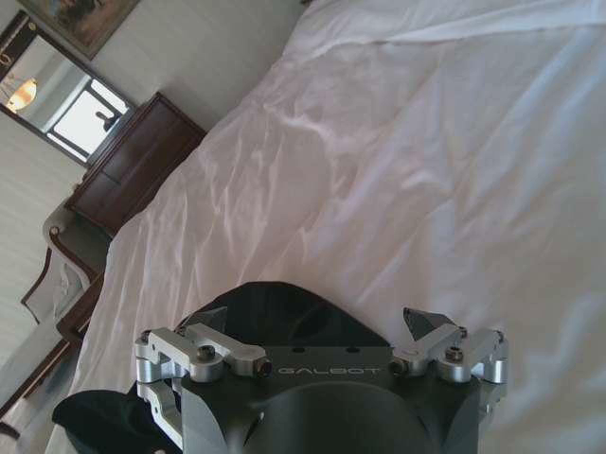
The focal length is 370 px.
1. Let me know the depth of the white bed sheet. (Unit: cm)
41.8
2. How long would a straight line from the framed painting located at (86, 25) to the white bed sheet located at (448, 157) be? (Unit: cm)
337.4
